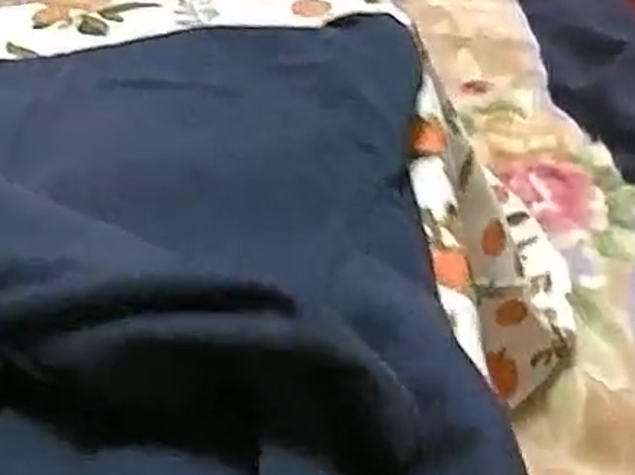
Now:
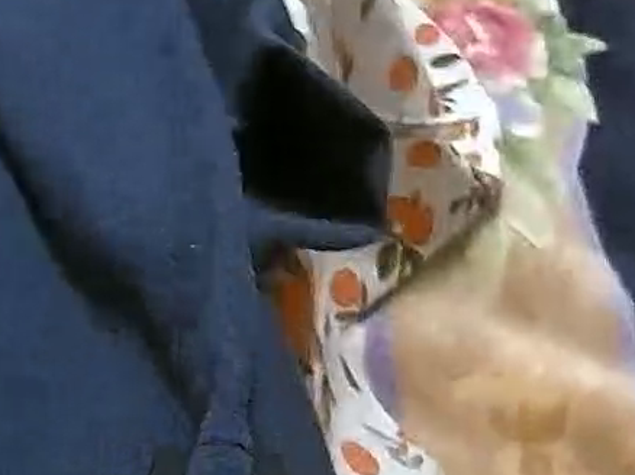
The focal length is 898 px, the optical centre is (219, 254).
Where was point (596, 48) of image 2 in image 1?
out of view
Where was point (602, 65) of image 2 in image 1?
out of view
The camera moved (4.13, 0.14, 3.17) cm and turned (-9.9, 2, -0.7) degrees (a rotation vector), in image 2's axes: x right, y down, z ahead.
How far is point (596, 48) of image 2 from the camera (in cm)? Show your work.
Same point in image 1: out of view, so can't triangulate
Estimated depth ≈ 63.1 cm
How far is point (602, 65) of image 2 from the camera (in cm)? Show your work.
Same point in image 1: out of view, so can't triangulate
Estimated depth ≈ 61.7 cm
